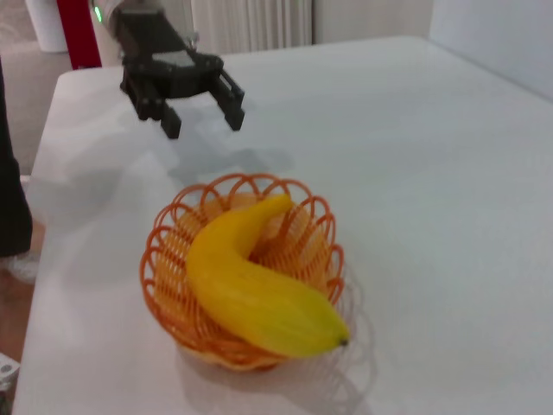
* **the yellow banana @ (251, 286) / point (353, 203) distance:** 0.20 m
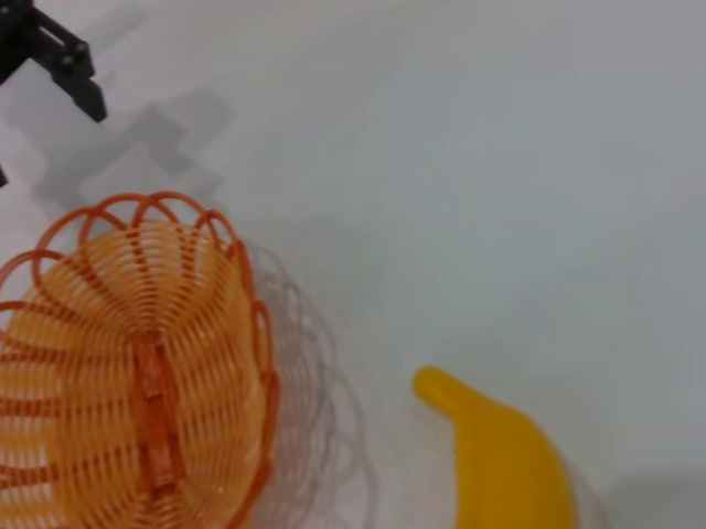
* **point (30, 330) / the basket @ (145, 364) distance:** 0.05 m
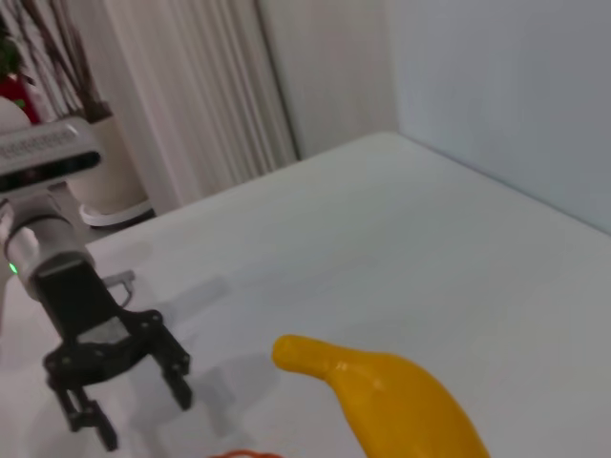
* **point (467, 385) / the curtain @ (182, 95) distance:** 1.54 m
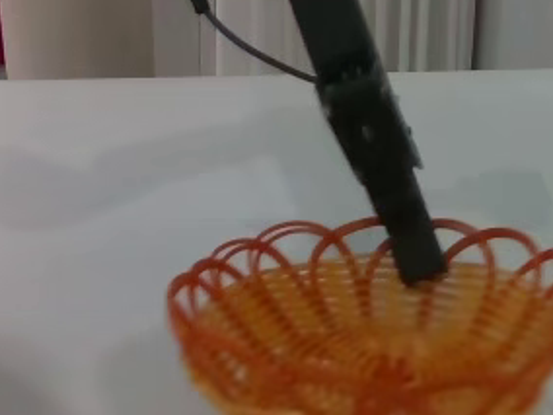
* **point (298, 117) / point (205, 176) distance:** 0.12 m
